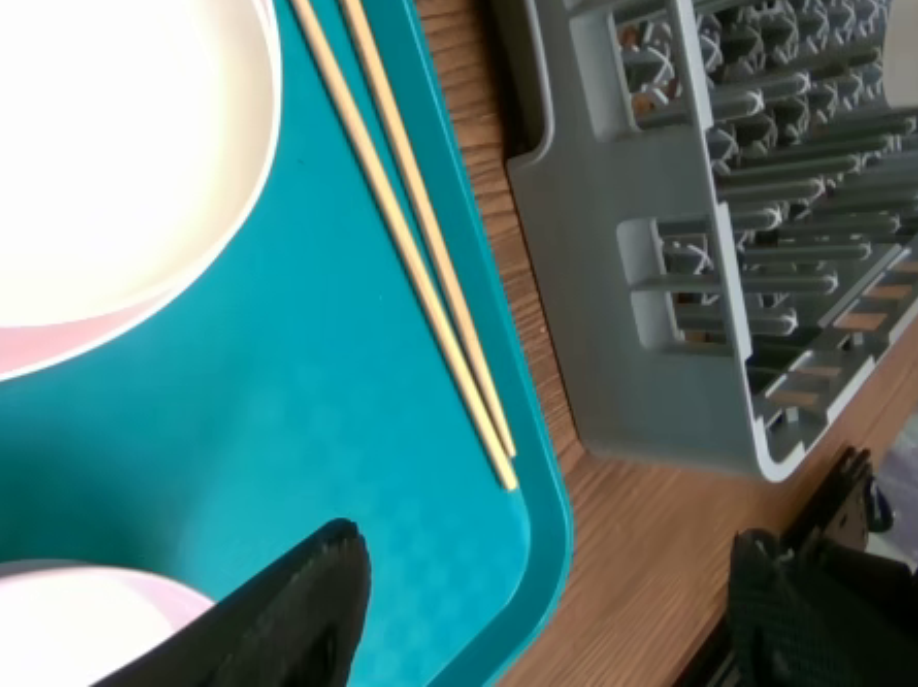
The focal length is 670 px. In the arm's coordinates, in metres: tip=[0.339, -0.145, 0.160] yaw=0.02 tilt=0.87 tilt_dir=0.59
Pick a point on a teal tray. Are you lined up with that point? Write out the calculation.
Teal tray: pixel (263, 419)
Where the gripper would land if it went straight down: (180, 408)
Offset right in the picture: about 0.026 m
Offset up in the picture: about -0.007 m
Picture right, in the arm's axes = (cos(yaw), sin(yaw)) = (cos(0.02), sin(0.02)) = (1.000, 0.020)
Picture up, in the arm's axes = (-sin(yaw), cos(yaw)) = (-0.020, 1.000)
Move = offset right * picture right + offset up * picture up = 0.026 * (1.000, 0.020) + (-0.007) * (-0.020, 1.000) = (0.026, -0.006) m
Goal = tip + move = (0.339, -0.145) + (0.026, -0.006) = (0.365, -0.151) m
Length of the move = sqrt(0.026^2 + (-0.006)^2) = 0.027 m
Lined up (within 0.02 m)? 0.027 >= 0.02, so no
